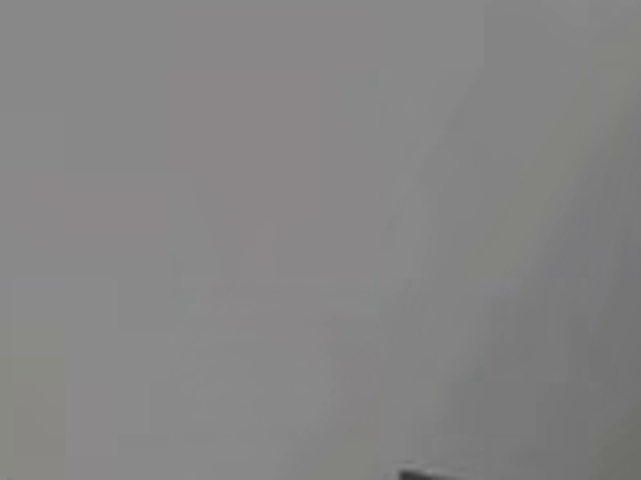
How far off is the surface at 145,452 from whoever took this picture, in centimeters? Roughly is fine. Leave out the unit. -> 59
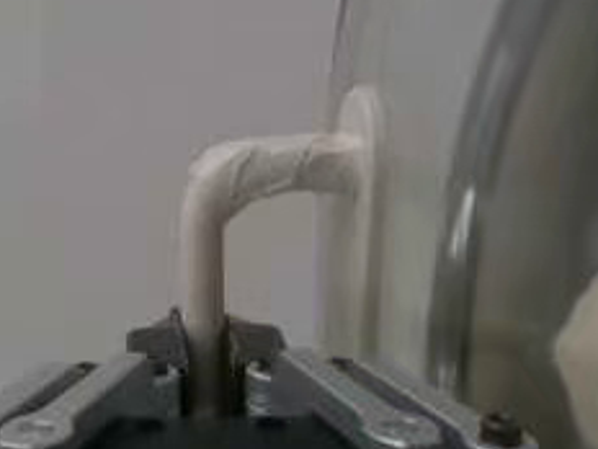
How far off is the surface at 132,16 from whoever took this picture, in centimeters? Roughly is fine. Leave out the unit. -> 51
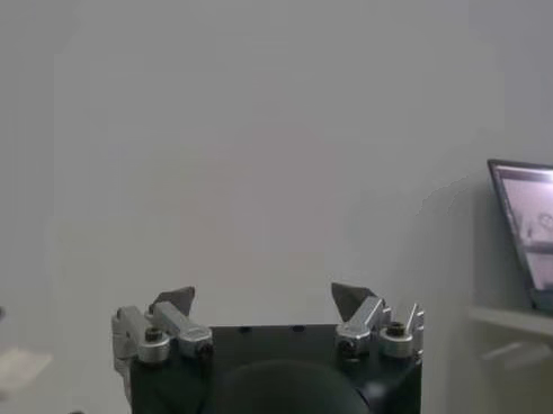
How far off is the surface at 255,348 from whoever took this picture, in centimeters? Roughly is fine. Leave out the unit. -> 15
